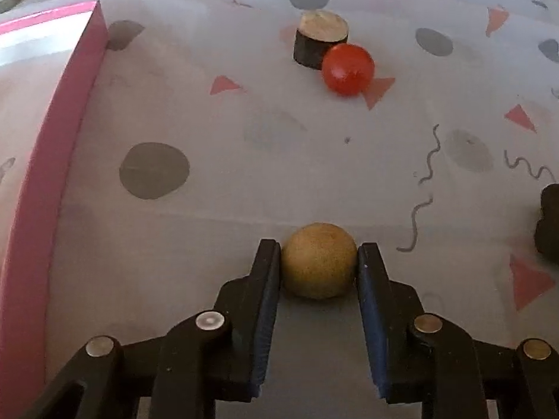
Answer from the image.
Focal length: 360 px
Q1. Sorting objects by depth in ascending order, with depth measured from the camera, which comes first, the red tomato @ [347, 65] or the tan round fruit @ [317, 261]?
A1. the tan round fruit

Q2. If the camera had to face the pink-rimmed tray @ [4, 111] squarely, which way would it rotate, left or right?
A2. left

